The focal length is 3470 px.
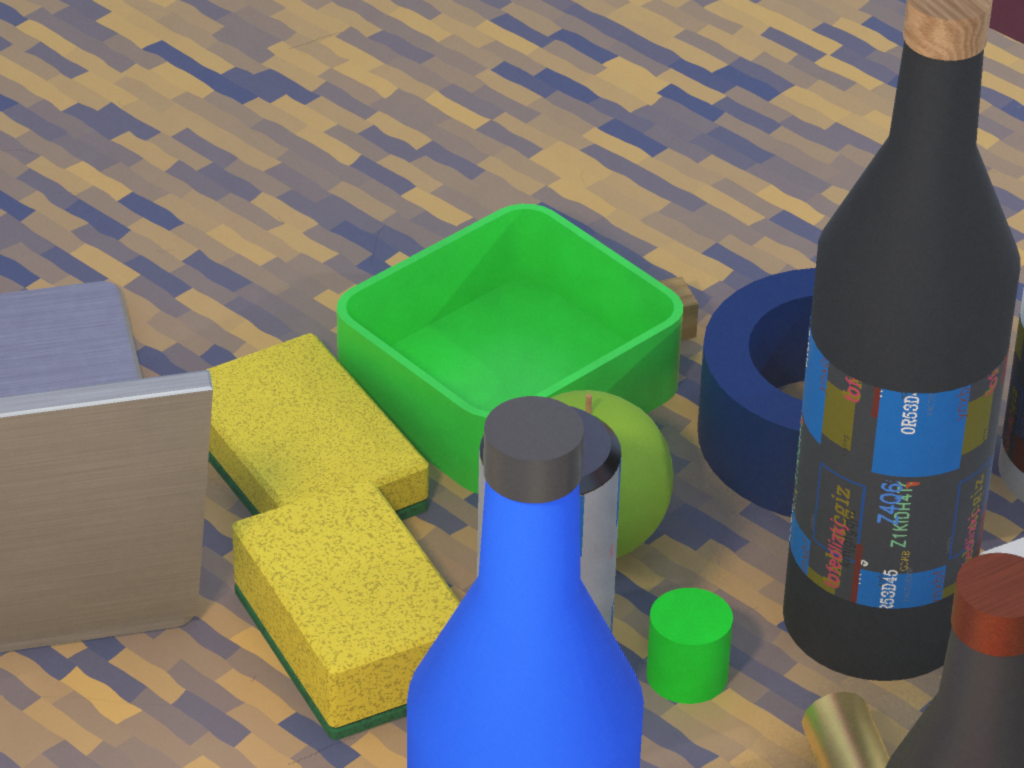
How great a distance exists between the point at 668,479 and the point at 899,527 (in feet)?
0.39

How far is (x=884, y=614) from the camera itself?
4.475 ft

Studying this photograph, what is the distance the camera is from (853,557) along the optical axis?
135.0 cm

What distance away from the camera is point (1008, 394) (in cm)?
146.5

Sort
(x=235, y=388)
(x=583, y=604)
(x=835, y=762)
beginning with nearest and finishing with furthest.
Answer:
(x=583, y=604)
(x=835, y=762)
(x=235, y=388)

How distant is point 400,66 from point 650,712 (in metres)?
0.46

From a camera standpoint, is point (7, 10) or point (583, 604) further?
point (7, 10)

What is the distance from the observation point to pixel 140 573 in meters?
1.35

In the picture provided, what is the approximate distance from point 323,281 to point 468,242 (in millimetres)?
78

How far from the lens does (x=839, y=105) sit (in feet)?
5.56

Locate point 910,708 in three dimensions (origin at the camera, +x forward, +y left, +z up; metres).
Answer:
(1.376, -0.158, -0.129)

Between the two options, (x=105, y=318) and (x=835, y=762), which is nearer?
(x=835, y=762)

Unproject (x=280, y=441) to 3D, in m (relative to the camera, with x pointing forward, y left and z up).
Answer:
(1.451, 0.097, -0.024)

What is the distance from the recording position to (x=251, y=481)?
4.730 ft

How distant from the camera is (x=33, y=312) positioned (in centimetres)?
153.8

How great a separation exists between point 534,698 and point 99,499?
268mm

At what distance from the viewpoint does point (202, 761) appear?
134.5cm

